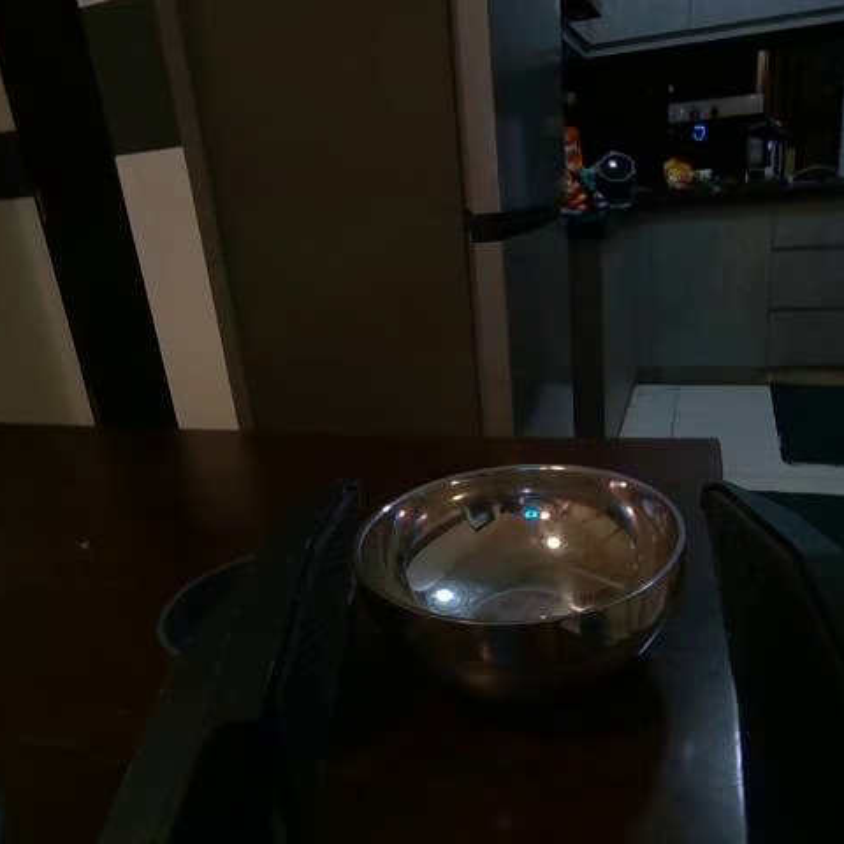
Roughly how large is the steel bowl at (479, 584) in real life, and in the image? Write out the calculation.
Physical span ≈ 14.5 cm
Endpoints: (365, 593), (679, 569)
Span in the image = √((679 - 365)² + (593 - 569)²) = 315 px
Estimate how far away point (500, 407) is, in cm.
111.3
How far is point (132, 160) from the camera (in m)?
1.116
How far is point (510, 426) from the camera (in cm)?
111.7
